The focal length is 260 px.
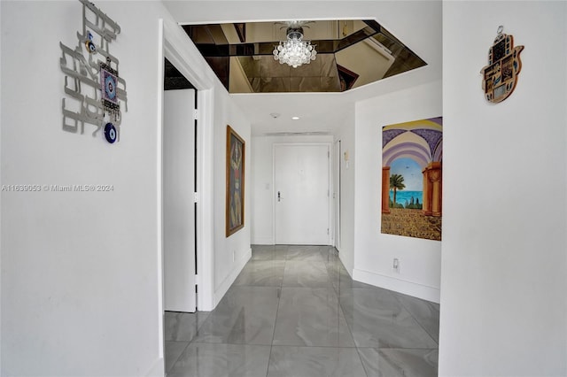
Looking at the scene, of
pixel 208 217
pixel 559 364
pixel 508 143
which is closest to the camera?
pixel 559 364

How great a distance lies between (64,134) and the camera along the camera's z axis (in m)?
0.91

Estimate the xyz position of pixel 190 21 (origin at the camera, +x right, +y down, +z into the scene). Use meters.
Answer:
(-0.61, -1.10, 1.72)

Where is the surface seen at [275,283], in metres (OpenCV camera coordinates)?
(-0.09, 1.17, 3.19)

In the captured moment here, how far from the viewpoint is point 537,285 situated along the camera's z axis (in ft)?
2.51

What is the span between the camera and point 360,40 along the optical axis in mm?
2191

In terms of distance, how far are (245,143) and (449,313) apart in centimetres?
331

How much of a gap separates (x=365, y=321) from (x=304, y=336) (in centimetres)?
60

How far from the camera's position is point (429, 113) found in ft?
8.90

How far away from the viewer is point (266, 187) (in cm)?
530

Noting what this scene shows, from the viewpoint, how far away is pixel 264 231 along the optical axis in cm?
529

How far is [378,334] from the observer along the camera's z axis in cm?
206

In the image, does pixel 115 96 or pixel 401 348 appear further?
pixel 401 348

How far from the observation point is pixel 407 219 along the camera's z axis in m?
2.89

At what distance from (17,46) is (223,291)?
8.39 ft

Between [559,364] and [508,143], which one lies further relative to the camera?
[508,143]

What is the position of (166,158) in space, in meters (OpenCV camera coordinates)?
(-1.08, -0.27, 2.40)

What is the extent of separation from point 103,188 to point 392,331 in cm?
226

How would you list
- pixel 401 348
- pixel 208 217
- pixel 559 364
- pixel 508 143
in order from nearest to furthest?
1. pixel 559 364
2. pixel 508 143
3. pixel 401 348
4. pixel 208 217

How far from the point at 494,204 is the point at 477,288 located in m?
0.35

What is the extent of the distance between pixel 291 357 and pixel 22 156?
1.81 metres

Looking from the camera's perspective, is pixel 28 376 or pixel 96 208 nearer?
pixel 28 376

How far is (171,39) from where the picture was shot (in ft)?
5.44
